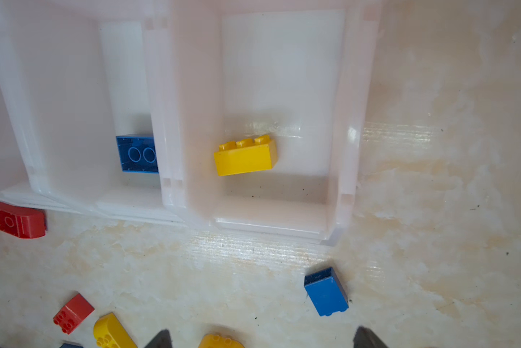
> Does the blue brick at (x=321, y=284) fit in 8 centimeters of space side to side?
Yep.
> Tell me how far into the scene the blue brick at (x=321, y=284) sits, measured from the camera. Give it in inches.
9.5 inches.
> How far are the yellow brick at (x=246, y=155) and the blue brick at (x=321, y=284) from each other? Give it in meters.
0.140 meters.
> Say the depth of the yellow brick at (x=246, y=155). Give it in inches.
7.7 inches.
